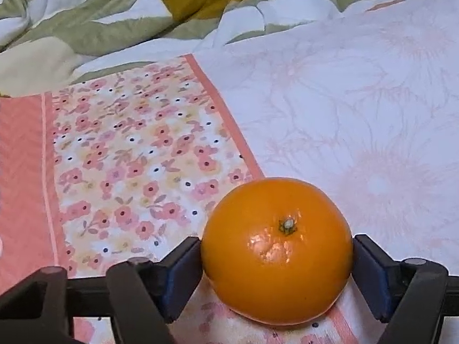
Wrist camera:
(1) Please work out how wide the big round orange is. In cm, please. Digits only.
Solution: 5.5
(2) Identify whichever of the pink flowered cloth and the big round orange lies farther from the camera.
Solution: pink flowered cloth
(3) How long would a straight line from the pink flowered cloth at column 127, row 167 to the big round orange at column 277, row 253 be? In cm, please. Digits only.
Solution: 11.7
